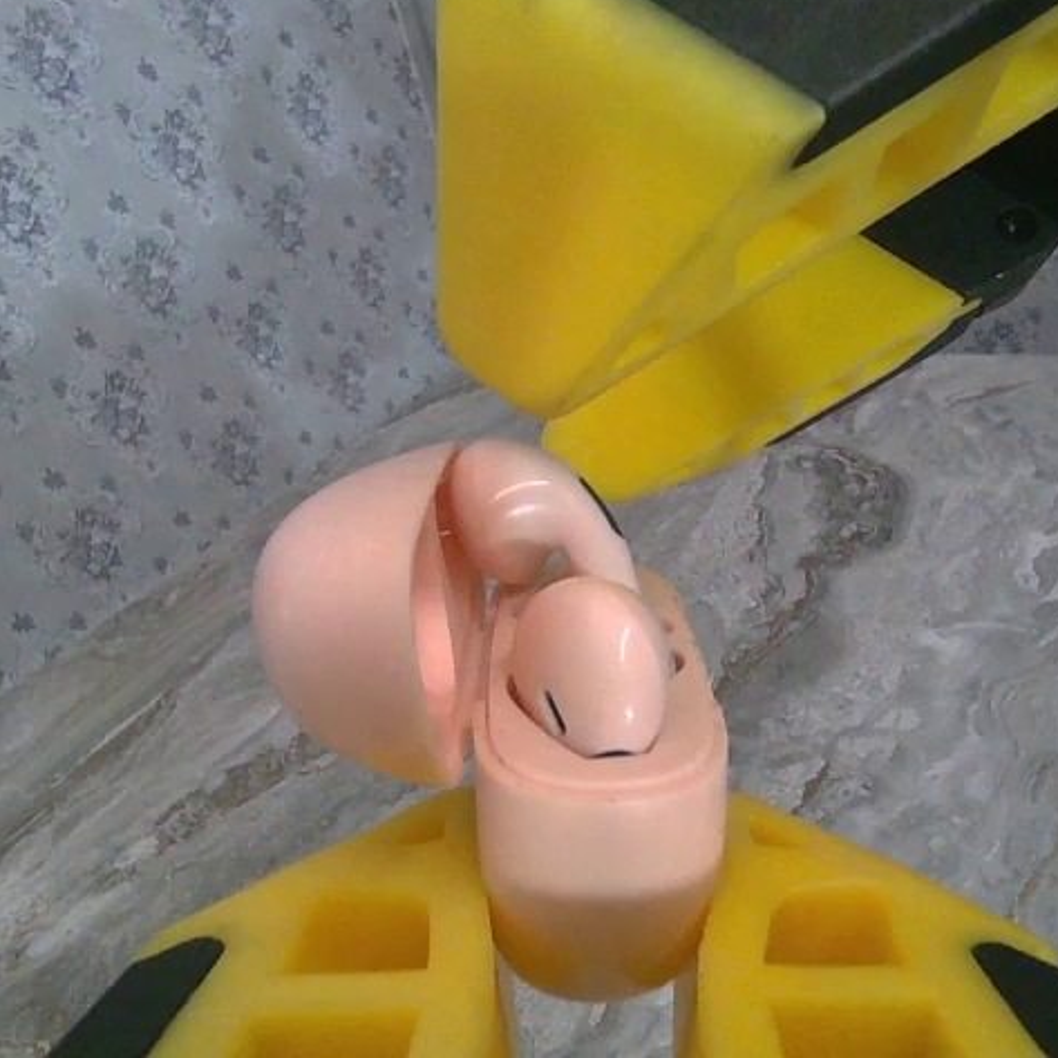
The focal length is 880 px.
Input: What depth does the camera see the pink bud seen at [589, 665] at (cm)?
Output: 6.6 centimeters
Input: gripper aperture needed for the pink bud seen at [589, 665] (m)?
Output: 0.013 meters
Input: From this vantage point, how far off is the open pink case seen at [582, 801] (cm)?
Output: 6.1 centimeters
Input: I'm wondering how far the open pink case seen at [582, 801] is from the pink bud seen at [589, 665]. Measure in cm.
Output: 1.0 centimeters
